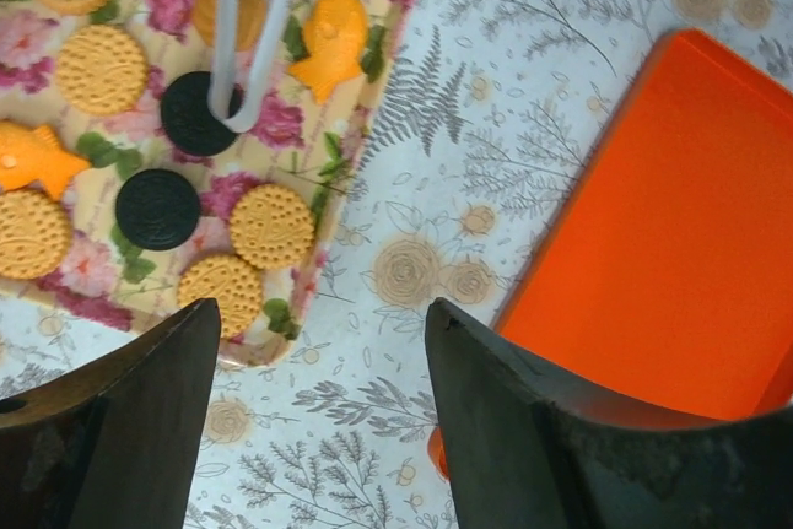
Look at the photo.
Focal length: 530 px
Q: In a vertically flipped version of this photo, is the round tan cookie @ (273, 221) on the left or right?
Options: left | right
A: left
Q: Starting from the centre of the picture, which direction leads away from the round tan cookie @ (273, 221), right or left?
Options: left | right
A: right
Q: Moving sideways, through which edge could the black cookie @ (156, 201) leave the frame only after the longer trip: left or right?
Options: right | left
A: right
